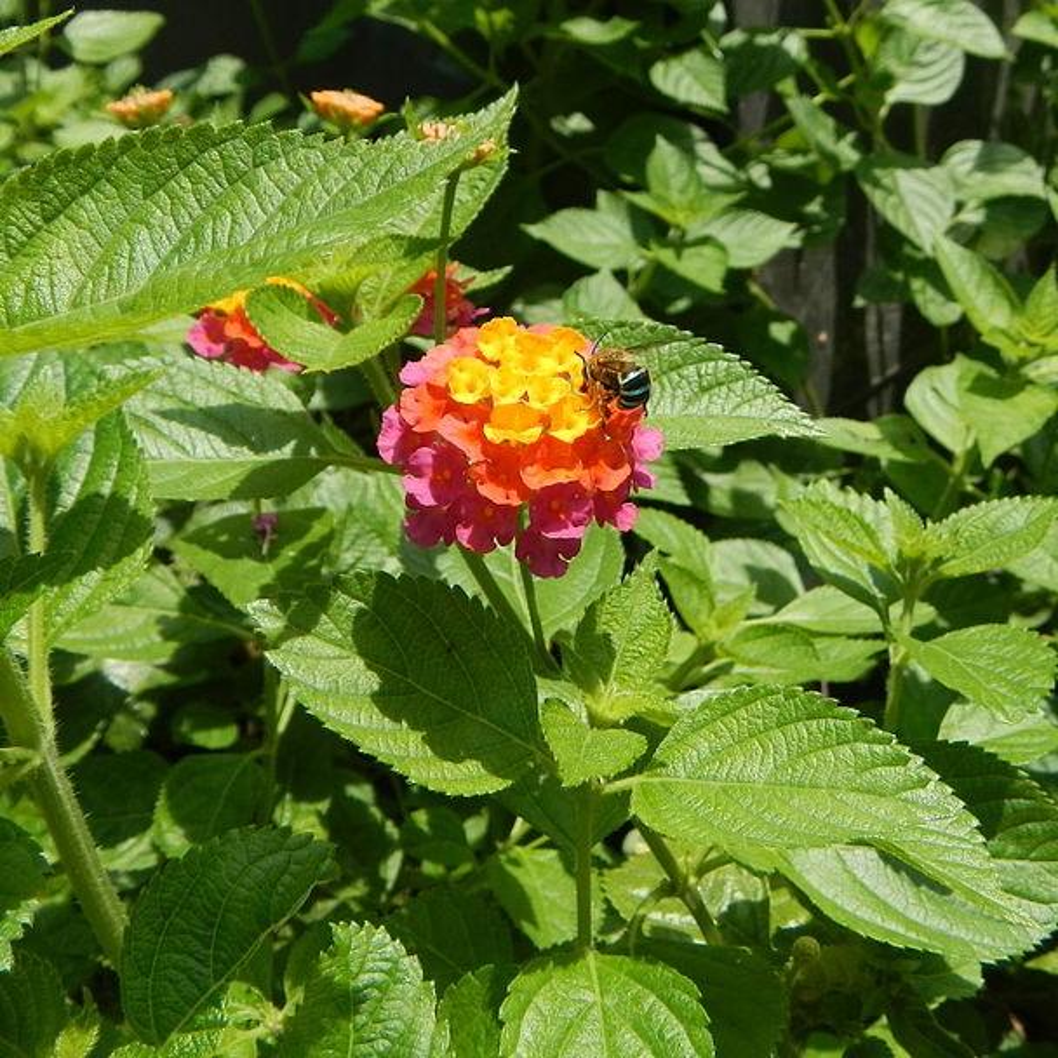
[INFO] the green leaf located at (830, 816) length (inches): 2.2
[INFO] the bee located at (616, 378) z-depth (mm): 295
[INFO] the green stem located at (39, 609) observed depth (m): 0.279
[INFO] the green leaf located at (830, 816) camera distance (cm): 27.0
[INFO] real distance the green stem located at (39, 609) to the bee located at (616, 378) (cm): 9.0
